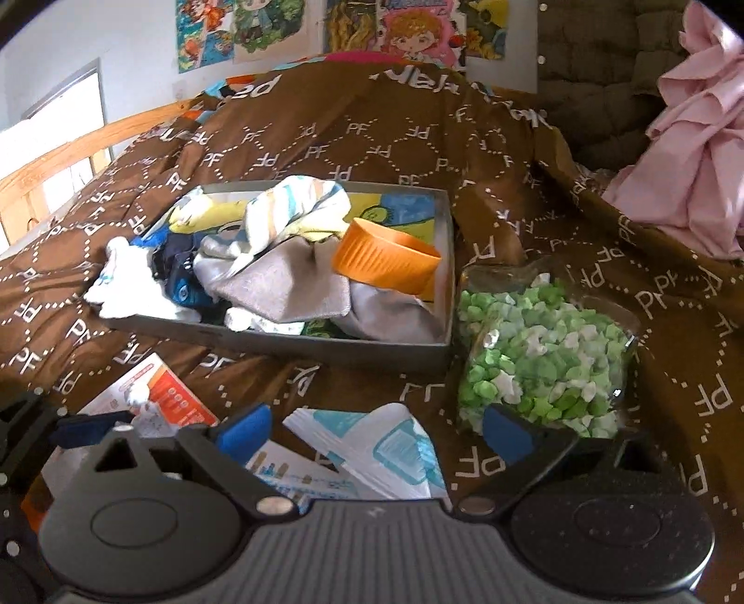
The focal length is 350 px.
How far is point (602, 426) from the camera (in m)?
0.16
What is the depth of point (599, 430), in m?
0.16
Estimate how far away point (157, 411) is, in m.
0.14
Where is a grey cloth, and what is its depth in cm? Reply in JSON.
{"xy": [293, 284], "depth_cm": 28.0}
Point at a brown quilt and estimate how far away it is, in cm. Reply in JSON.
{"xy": [381, 122], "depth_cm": 48.5}
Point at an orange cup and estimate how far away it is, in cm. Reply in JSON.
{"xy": [375, 254], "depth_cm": 25.8}
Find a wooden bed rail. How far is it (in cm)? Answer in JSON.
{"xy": [117, 133], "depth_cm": 55.0}
